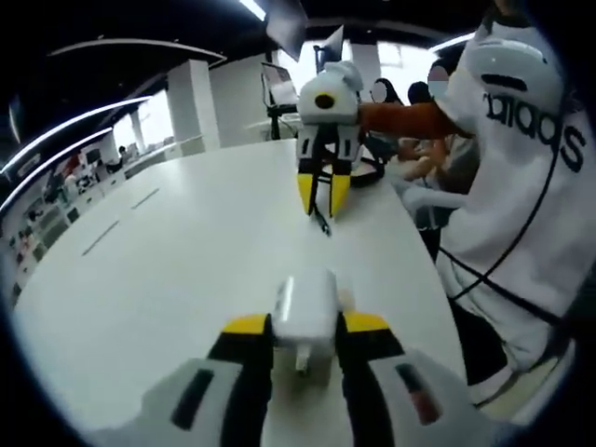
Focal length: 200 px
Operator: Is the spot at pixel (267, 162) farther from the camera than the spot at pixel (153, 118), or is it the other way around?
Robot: The spot at pixel (153, 118), by depth.
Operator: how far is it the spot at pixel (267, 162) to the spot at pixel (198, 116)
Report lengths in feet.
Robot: About 14 ft.
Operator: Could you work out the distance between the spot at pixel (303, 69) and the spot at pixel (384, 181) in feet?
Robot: Around 15 ft.
